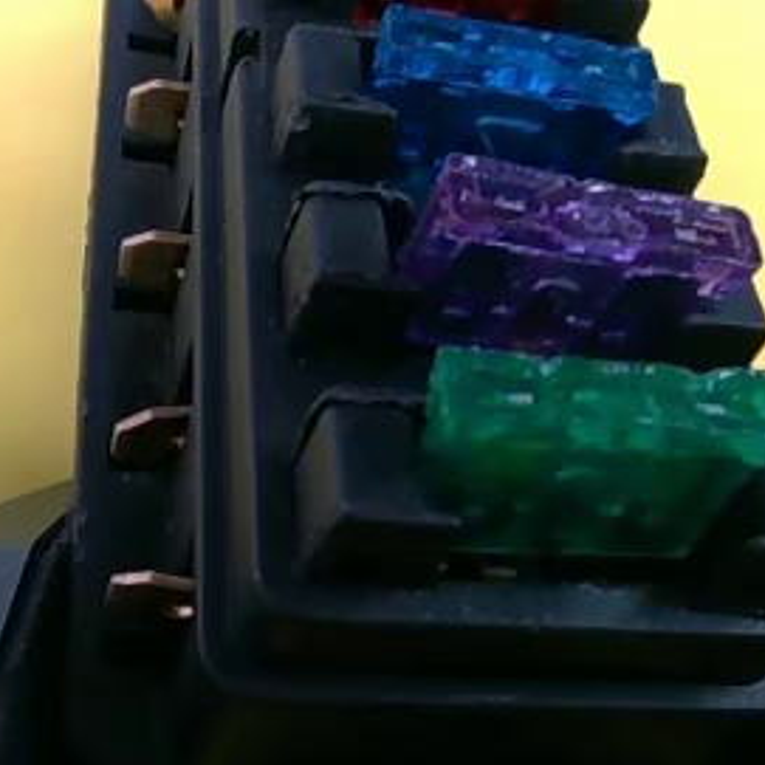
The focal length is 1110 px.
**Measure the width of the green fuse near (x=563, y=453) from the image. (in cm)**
The physical width of the green fuse near (x=563, y=453) comes out to 1.2cm.

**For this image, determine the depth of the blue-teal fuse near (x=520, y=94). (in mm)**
The blue-teal fuse near (x=520, y=94) has a depth from the camera of 81mm.

